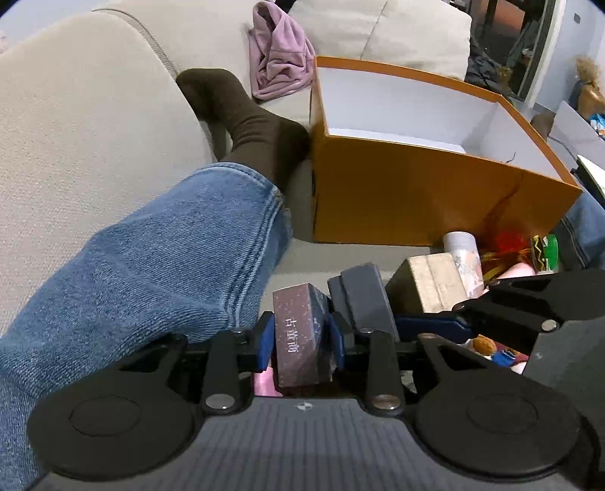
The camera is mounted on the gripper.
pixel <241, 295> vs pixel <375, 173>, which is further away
I think pixel <375, 173>.
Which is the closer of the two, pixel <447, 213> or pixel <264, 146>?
Pixel <447, 213> is nearer the lens.
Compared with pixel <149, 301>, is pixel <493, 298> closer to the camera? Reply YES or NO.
NO
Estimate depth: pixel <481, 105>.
I'd say 32.9 cm.
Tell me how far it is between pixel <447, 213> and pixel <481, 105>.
Best guess: 25.4 cm.
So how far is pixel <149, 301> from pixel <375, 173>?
Approximately 17.4 cm.
